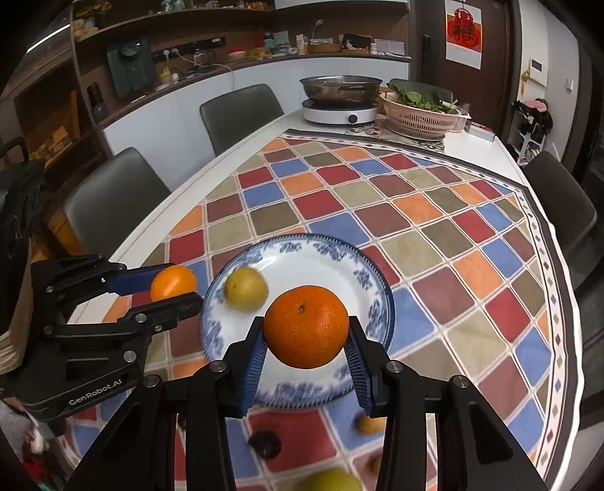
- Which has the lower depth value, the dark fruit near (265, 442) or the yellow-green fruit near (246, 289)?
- The dark fruit is closer to the camera.
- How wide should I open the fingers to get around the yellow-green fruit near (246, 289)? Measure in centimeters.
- 4.8 cm
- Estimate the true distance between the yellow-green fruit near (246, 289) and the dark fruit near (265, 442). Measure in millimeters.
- I get 152 mm.
